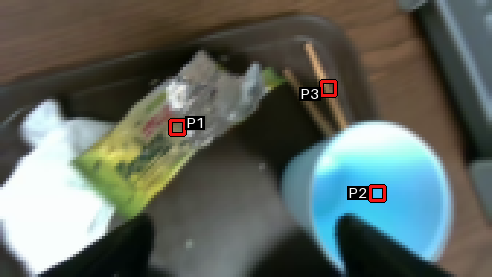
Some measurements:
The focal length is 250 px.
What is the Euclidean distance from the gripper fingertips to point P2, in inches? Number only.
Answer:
4.3
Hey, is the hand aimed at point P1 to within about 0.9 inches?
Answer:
No.
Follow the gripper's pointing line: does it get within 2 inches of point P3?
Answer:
No.
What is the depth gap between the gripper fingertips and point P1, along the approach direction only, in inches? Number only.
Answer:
3.7
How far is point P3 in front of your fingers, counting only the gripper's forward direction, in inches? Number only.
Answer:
5.4
